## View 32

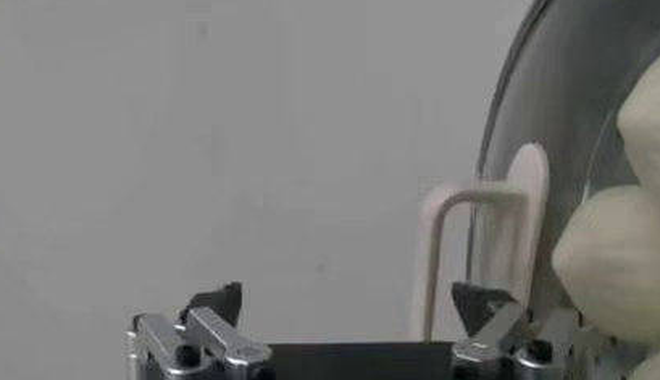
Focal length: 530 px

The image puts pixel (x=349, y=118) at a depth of 522 millimeters.
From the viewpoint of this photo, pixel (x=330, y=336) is 548 millimeters away.
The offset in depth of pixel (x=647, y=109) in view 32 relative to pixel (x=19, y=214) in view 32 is -331 millimeters.
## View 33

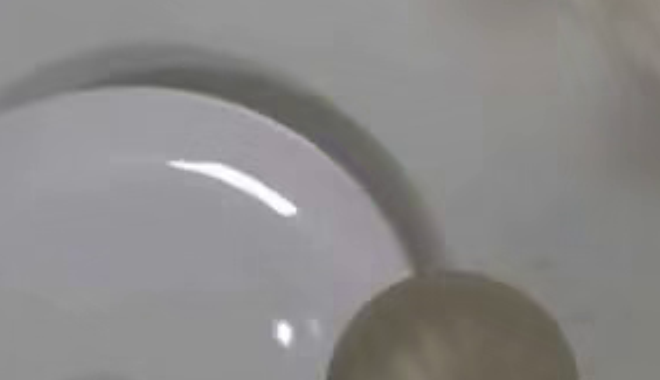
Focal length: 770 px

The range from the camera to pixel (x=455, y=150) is 458 millimeters.
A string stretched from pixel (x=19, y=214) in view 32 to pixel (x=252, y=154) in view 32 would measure 247 millimeters.
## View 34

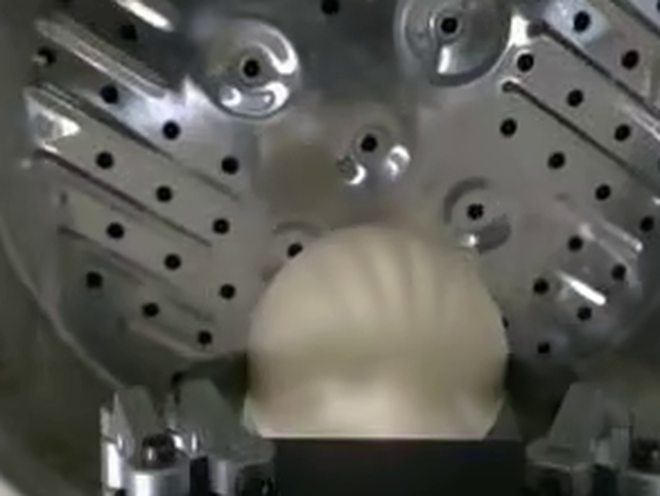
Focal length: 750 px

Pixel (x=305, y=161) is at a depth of 269 millimeters.
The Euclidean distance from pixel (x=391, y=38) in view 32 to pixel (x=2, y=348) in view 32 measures 509 millimeters.
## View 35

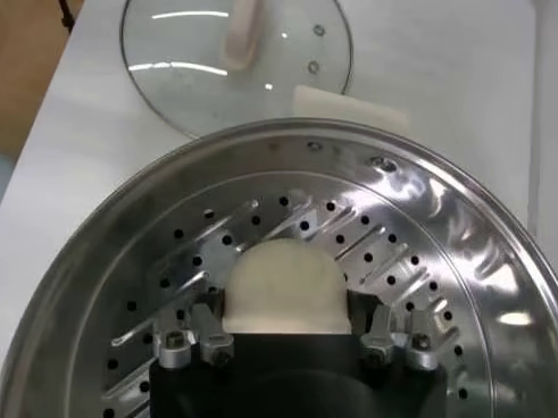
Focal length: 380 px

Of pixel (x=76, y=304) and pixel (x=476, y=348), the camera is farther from pixel (x=476, y=348).
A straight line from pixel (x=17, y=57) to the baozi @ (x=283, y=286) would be 1405 millimeters long.
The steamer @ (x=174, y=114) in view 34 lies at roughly 257 millimeters from the camera.
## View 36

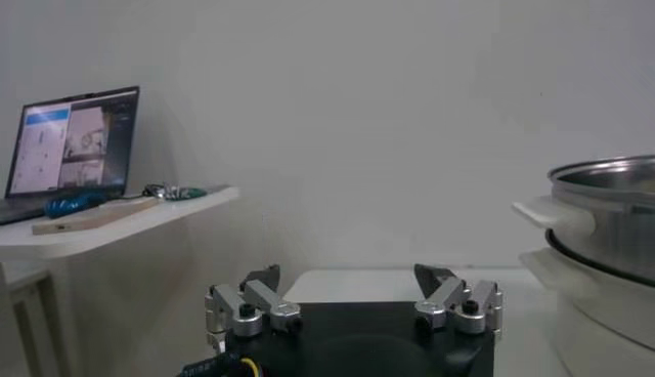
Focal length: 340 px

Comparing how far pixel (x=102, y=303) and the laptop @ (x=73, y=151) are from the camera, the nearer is the laptop @ (x=73, y=151).
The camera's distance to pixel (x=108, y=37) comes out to 849 millimeters.
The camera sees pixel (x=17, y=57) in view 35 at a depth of 1192 millimeters.
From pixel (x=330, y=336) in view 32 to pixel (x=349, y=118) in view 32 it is 221 millimeters.
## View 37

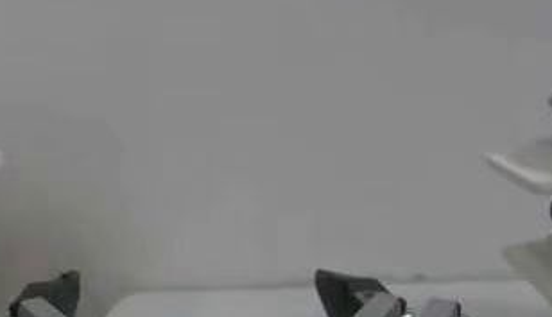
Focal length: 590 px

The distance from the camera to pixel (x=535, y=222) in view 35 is 466 millimeters.
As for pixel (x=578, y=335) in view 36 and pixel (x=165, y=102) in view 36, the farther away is pixel (x=165, y=102) in view 36.
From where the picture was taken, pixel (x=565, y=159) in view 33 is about 468 millimeters away.
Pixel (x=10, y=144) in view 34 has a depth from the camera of 249 millimeters.
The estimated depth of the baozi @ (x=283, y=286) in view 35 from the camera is 220 millimeters.
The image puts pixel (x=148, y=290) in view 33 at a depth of 437 millimeters.
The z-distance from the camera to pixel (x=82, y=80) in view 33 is 427 millimeters.
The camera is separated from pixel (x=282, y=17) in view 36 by 712 millimeters.
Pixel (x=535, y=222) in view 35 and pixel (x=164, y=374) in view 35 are 488 millimeters apart.
